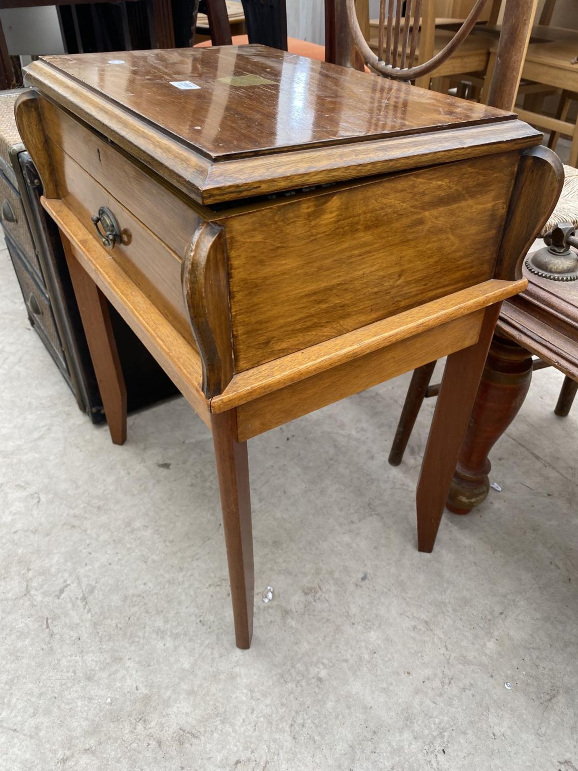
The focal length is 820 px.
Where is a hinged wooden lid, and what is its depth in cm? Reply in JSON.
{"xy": [262, 119], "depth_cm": 90.4}
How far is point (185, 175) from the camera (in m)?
0.779
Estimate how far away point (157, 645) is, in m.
1.310
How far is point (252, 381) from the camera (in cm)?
89.0
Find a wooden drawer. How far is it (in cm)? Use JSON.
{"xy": [133, 243], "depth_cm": 102.3}
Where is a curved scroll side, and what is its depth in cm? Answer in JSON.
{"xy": [209, 305], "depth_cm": 80.8}
